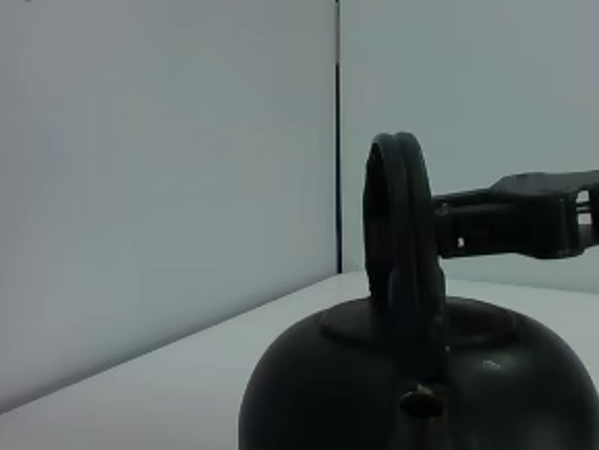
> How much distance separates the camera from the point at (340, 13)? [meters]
About 0.924 meters.
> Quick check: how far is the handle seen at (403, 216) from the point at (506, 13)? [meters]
Roughly 0.491 meters in a straight line.
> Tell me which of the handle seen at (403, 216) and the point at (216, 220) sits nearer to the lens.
The handle seen at (403, 216), it seems.
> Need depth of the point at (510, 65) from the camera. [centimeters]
Roughly 87.5 centimeters from the viewpoint.
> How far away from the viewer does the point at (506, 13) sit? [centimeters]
The point at (506, 13) sits about 86.9 centimeters away.
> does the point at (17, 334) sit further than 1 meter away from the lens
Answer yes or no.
No.
